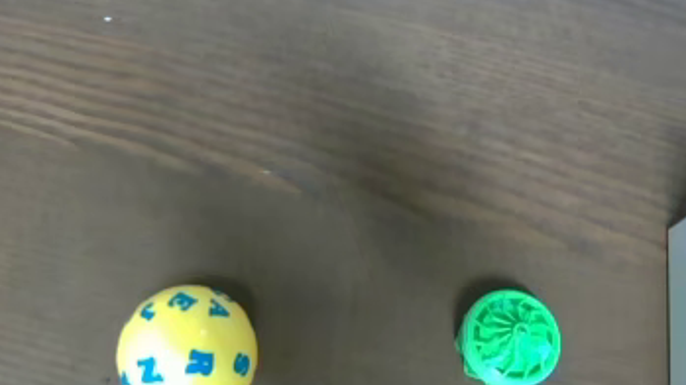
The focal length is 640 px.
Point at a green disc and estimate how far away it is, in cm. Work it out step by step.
Location: (508, 338)
Edges: (458, 339), (559, 339)
Size in pixels = 559 - 458 = 101 px
Real size ~ 5.1 cm
Depth = focal length * real size / size in pixels = 640 * 5.1 / 101 = 32.3 cm
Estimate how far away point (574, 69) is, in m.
0.425
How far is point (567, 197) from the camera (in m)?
0.391
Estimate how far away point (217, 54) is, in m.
0.406
